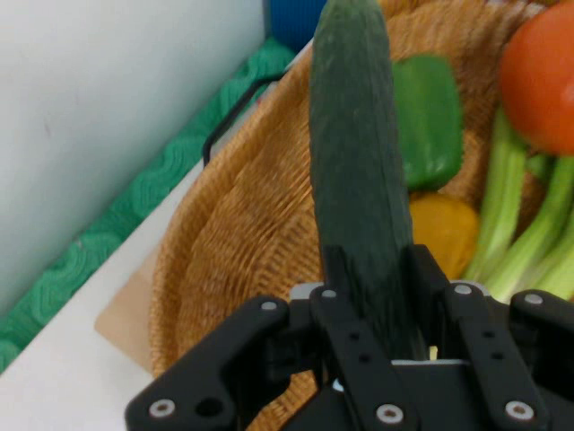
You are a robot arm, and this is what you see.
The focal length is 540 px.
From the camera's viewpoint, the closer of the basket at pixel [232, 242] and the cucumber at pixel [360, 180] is the cucumber.
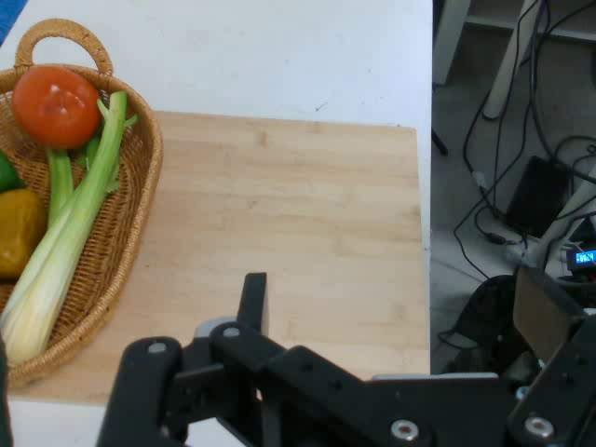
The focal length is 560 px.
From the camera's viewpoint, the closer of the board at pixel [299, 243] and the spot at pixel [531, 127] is the board at pixel [299, 243].
